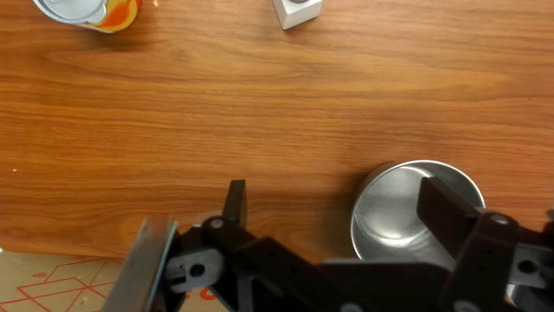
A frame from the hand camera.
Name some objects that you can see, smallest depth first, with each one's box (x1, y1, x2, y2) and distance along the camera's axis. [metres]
metal cup: [351, 160, 485, 269]; 0.348 m
cardboard box: [0, 251, 227, 312]; 0.348 m

